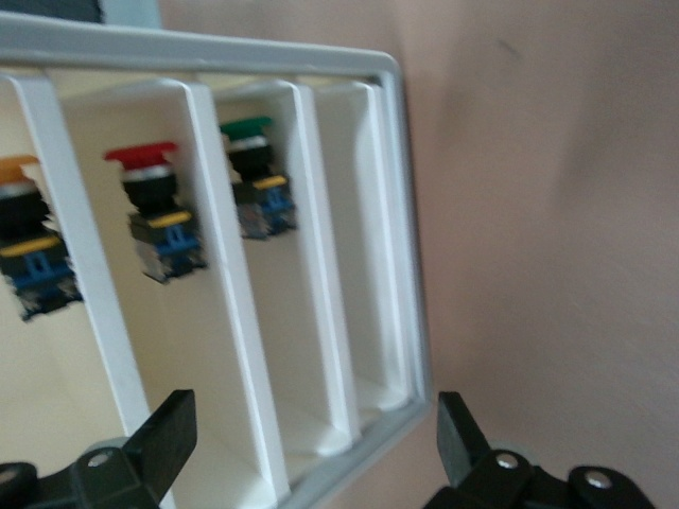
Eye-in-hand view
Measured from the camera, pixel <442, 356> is 13.1 inches away.
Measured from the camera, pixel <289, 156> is 10.6 inches away.
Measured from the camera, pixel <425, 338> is 13.4 inches away.
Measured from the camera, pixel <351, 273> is 13.7 inches away.
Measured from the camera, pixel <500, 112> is 10.0 inches away.
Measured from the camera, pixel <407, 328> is 13.0 inches away.
